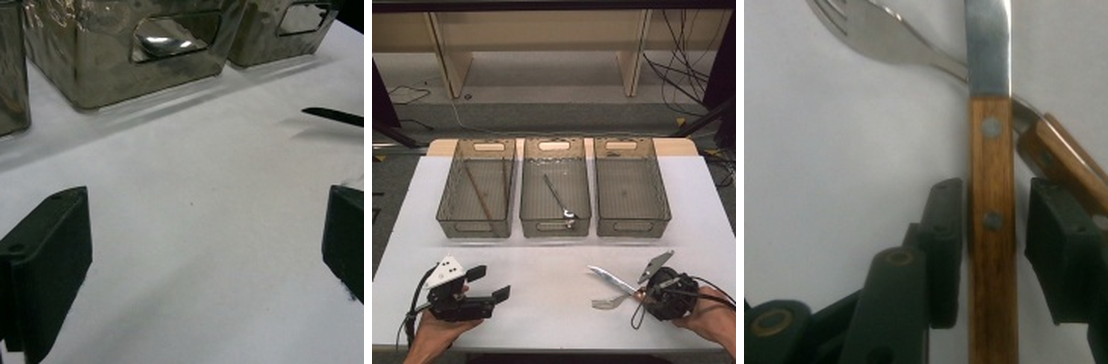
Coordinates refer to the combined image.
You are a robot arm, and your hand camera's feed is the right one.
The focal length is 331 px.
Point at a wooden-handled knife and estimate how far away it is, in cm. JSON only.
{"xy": [990, 175], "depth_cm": 8.5}
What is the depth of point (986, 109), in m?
0.086
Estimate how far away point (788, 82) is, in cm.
10.9
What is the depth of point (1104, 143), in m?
0.117
